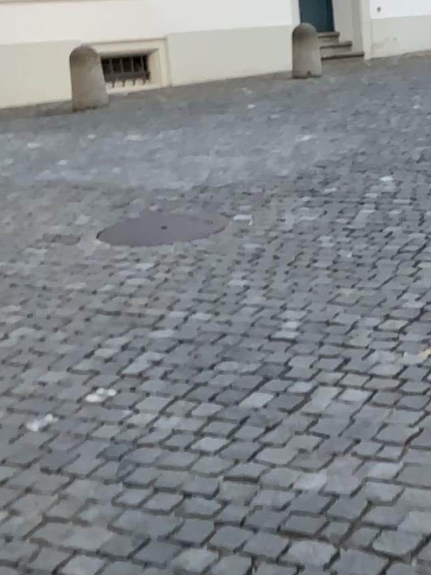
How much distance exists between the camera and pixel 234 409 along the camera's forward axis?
357cm

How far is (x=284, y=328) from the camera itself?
4.31 metres

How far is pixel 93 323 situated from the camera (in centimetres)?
468

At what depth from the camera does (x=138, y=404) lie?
3.72 meters

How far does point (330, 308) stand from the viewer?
4482 mm

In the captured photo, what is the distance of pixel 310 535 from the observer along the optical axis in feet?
8.95

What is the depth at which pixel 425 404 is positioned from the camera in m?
3.40

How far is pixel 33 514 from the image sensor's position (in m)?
3.04
